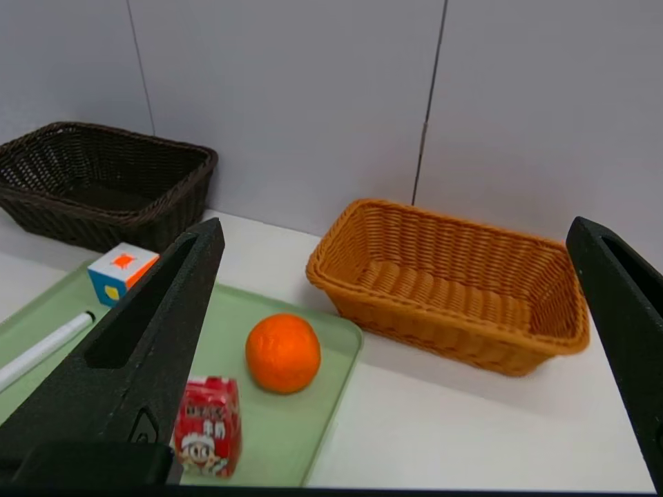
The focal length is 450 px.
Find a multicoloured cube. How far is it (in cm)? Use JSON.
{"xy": [117, 270], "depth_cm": 49.2}
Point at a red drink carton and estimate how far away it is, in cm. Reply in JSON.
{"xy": [208, 416], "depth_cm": 33.7}
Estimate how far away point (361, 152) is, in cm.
57.3
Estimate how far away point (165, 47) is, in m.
0.58
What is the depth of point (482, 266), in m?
0.57
